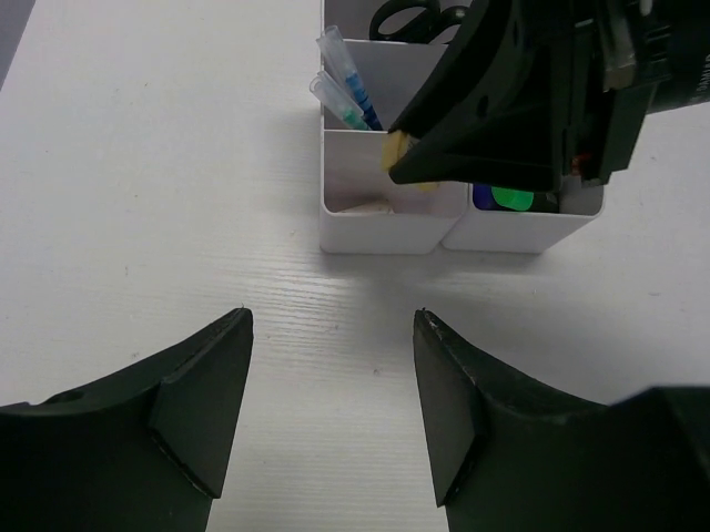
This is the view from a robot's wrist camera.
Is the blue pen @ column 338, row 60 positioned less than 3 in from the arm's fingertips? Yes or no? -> no
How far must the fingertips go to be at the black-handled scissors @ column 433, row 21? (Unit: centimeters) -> 19.9 cm
